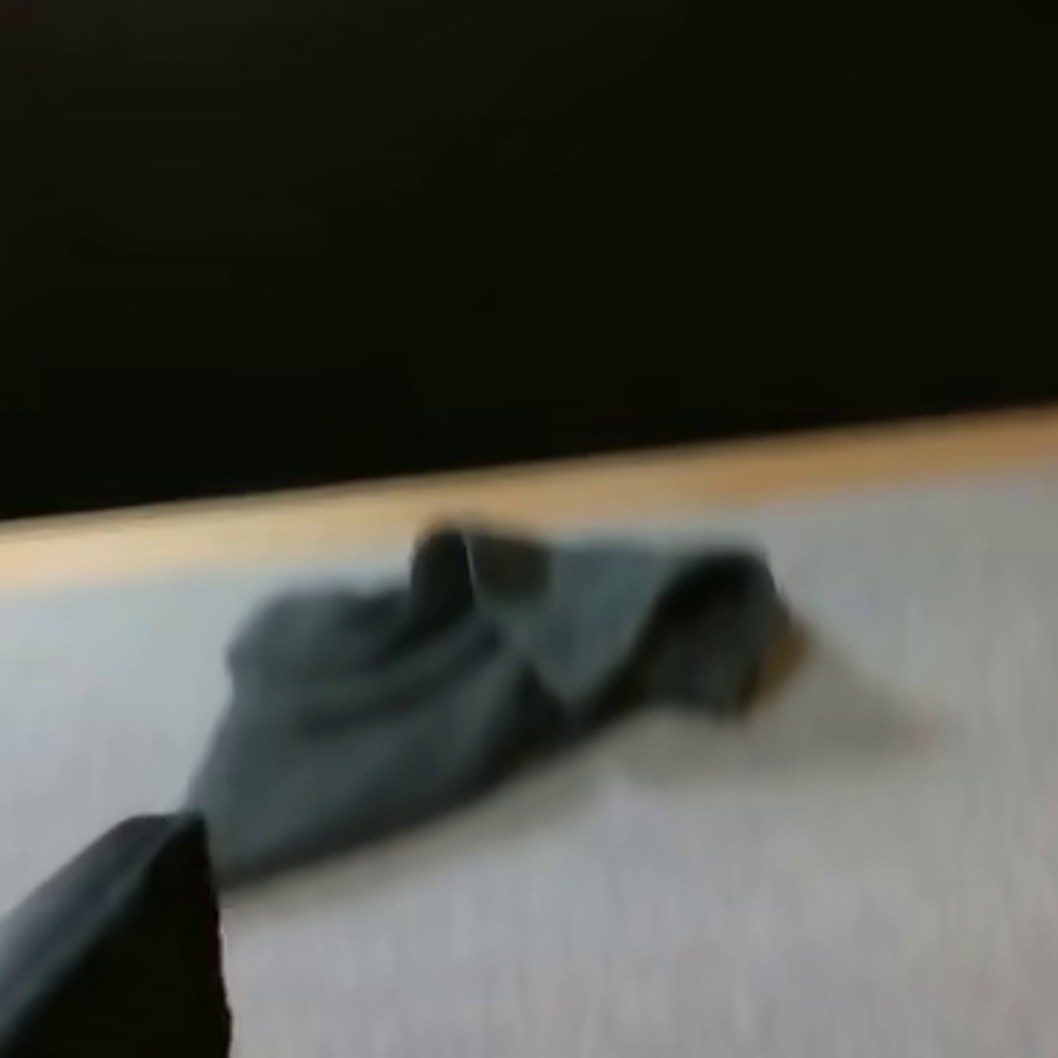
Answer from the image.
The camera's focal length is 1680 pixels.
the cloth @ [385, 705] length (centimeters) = 25
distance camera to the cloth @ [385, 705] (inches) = 27
